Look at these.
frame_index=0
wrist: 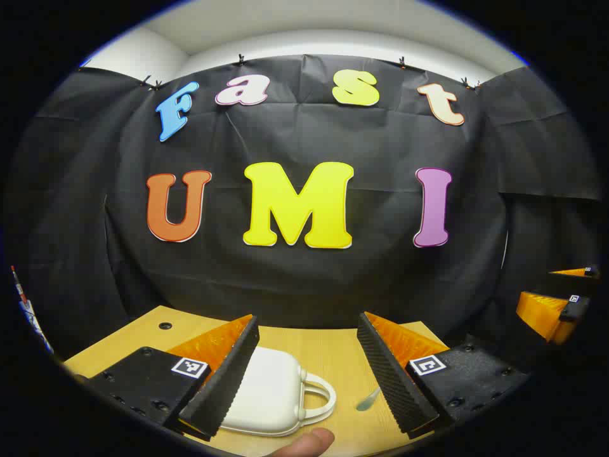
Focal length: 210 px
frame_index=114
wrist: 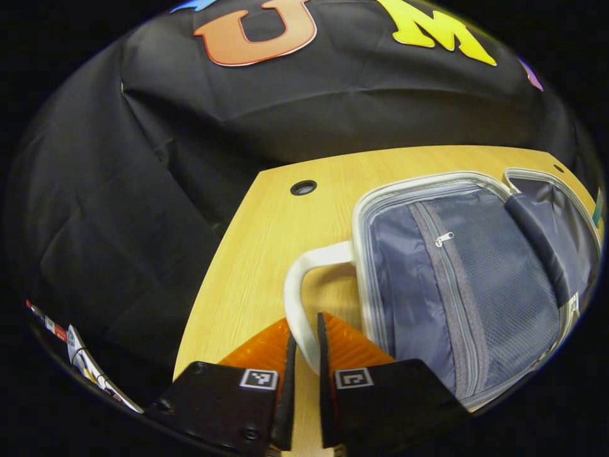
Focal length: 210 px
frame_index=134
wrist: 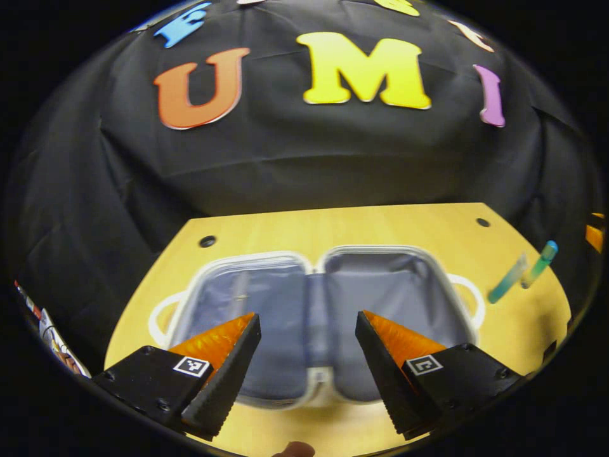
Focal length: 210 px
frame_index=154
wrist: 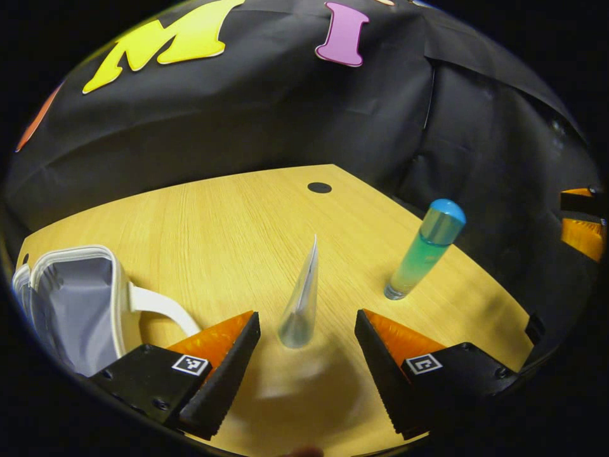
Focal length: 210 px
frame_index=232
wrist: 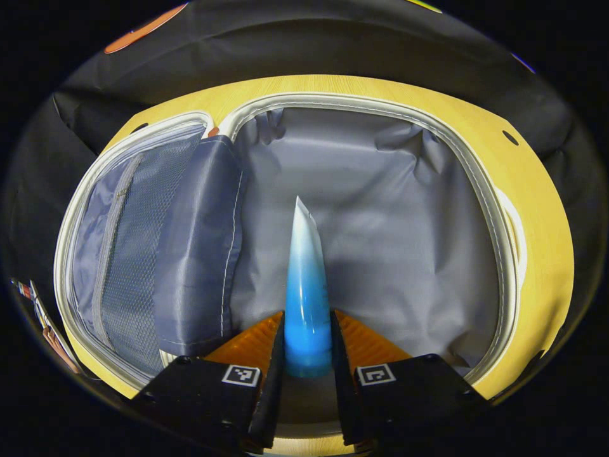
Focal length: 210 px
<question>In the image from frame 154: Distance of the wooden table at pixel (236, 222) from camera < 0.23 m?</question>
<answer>No</answer>
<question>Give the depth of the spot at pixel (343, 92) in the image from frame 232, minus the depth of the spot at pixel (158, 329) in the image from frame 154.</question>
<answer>0.130 m</answer>
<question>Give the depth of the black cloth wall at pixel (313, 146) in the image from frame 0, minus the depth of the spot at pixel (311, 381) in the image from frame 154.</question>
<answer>0.474 m</answer>
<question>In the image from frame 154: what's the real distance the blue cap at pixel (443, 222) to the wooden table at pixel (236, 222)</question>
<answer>~0.286 m</answer>
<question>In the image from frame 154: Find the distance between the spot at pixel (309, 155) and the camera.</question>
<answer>~0.529 m</answer>
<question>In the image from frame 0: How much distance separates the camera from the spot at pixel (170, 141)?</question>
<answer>~0.632 m</answer>
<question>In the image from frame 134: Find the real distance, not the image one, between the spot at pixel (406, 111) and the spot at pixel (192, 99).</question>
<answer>~0.606 m</answer>
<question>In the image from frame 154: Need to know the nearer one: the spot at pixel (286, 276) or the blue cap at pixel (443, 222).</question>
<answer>The blue cap at pixel (443, 222)</answer>
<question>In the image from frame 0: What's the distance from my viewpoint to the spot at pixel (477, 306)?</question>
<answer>~0.615 m</answer>
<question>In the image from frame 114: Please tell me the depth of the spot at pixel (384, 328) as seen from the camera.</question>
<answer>~0.138 m</answer>
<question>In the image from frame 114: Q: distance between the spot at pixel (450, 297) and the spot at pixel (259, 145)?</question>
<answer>~0.525 m</answer>
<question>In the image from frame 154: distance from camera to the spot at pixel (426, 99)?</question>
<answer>~0.524 m</answer>
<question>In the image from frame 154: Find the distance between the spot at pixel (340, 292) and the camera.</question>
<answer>~0.230 m</answer>
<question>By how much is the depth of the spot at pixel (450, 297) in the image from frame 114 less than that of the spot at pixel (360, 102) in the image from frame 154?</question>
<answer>0.321 m</answer>
